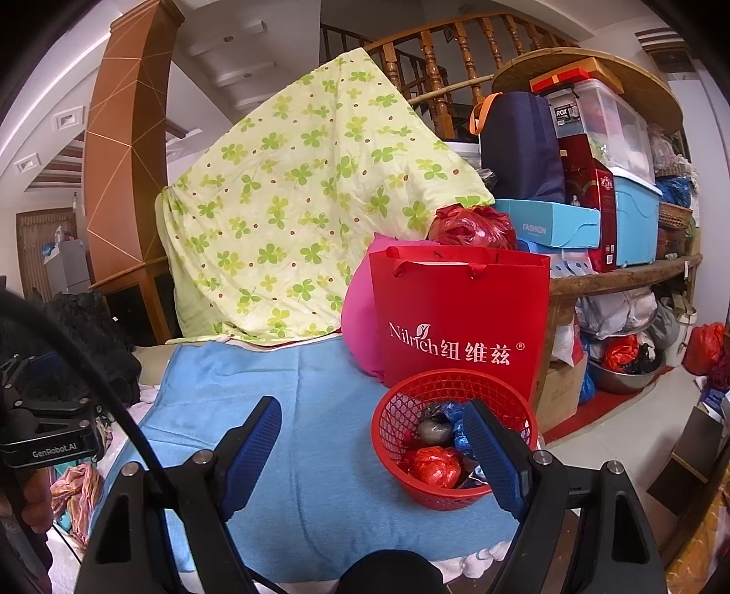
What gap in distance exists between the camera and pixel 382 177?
2.770 ft

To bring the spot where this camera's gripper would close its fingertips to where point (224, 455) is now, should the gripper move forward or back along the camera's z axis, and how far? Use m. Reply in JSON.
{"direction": "back", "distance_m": 0.053}

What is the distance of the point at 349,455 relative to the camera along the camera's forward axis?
0.489 metres

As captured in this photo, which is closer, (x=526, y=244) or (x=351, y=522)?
(x=351, y=522)

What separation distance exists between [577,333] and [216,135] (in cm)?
493.7

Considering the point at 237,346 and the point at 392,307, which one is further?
the point at 237,346

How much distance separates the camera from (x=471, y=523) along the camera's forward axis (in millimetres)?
334

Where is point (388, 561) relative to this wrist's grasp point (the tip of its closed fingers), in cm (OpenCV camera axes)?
(2.4, 29.8, 15.6)

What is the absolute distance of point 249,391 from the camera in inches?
29.19

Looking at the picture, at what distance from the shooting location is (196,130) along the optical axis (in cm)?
286.6

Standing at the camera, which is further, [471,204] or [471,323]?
[471,204]

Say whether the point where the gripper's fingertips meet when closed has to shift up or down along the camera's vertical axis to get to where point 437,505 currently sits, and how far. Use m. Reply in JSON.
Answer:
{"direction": "down", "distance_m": 0.231}

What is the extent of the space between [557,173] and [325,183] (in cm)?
95.1

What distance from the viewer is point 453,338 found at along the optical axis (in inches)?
18.24

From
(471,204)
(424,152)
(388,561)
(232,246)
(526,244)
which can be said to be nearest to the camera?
(388,561)

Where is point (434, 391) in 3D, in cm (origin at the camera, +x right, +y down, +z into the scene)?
(11.5, 12.3, 47.9)

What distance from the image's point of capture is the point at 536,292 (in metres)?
0.367

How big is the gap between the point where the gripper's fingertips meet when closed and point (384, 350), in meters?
0.509

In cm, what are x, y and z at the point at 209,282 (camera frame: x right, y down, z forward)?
(-71.4, -17.8, 109.2)

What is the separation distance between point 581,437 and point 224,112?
15.723 ft

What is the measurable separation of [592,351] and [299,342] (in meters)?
1.318

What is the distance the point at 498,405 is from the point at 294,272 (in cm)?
103.3

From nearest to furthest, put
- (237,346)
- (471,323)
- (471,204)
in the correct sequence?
1. (471,323)
2. (471,204)
3. (237,346)

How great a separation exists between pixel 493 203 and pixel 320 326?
797 mm

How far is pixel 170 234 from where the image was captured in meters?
1.033

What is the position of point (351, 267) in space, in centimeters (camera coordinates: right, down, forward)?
(-7.8, -22.9, 115.1)

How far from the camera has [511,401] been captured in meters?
0.402
